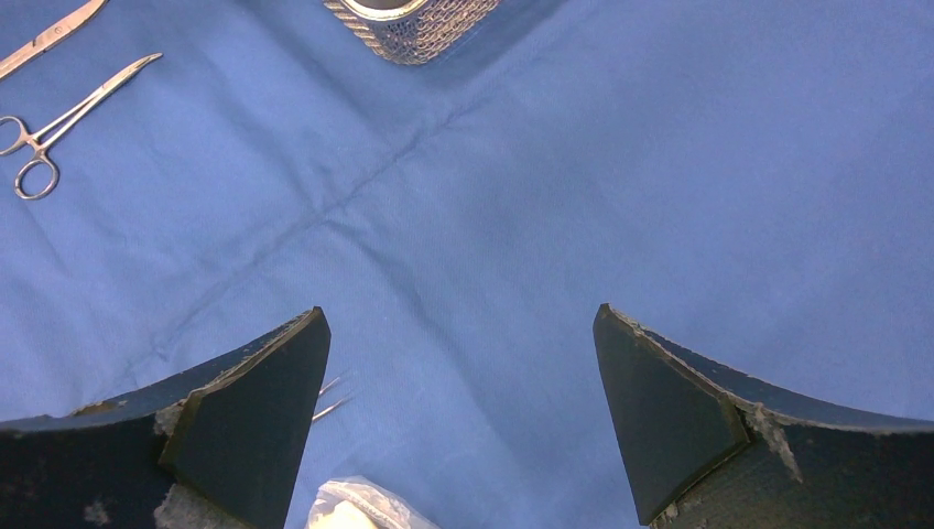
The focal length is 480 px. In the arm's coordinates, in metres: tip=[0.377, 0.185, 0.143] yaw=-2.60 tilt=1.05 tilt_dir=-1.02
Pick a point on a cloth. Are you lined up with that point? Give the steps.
Cloth: pixel (653, 157)
Going straight down, the gripper lands at: (465, 332)
Gap right in the picture ~ 0.113 m
Gap up in the picture ~ 0.104 m
Picture right, in the arm's axes = (cos(yaw), sin(yaw)) = (cos(-2.60), sin(-2.60)) = (-0.857, -0.516)
Picture up, in the arm's axes = (-sin(yaw), cos(yaw)) = (0.516, -0.857)
Move = gap right * picture right + gap up * picture up = 0.113 * (-0.857, -0.516) + 0.104 * (0.516, -0.857) = (-0.043, -0.147) m
New position = tip + move = (0.377, 0.185) + (-0.043, -0.147) = (0.334, 0.038) m
Length of the move = sqrt((-0.043)**2 + (-0.147)**2) = 0.153 m
Lined up (within 0.02 m)? 0.153 >= 0.02, so no
